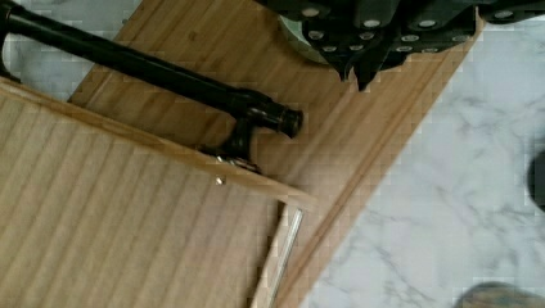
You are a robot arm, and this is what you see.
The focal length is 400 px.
[INFO] distance between the point at [121, 22] and the point at [32, 122] (inches): 5.4
[INFO] the point at [477, 294] observed depth (inches): 14.6
[INFO] the point at [339, 173] z distance from camera (inches): 15.0
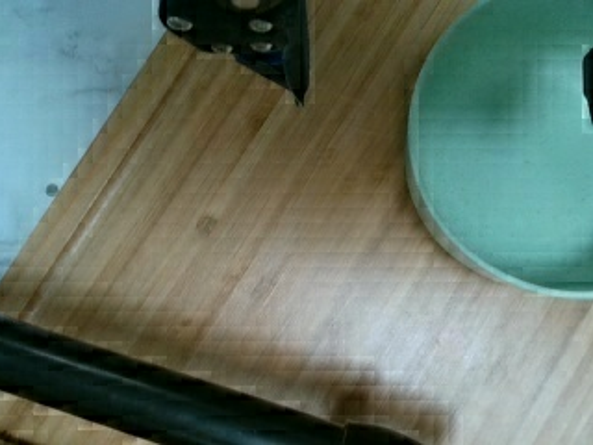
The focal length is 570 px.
[INFO] distance between the point at [154, 71] and the point at [534, 65] (inches): 6.6
[INFO] the point at [364, 147] observed depth (inches): 9.9
[INFO] the point at [154, 71] z distance from camera (inches): 10.4
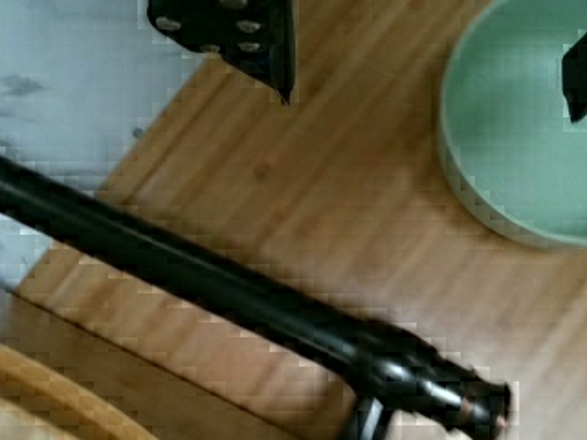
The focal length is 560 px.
[INFO] distance between the point at [24, 213] and the point at [342, 209] (inches): 5.6
[INFO] the point at [371, 233] observed depth (inches): 11.1
[INFO] the point at [342, 209] z distance from camera (inches): 11.2
